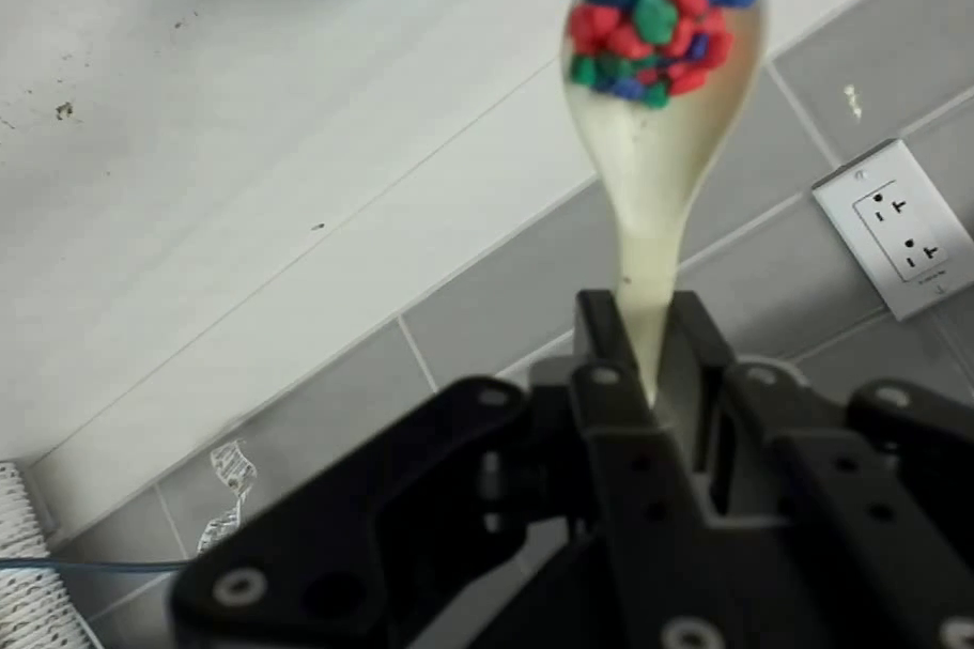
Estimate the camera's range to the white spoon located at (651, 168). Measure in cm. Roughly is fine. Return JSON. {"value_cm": 15}
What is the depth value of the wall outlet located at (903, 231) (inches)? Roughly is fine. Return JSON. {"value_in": 22}
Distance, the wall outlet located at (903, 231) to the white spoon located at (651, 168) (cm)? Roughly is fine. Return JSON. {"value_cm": 47}
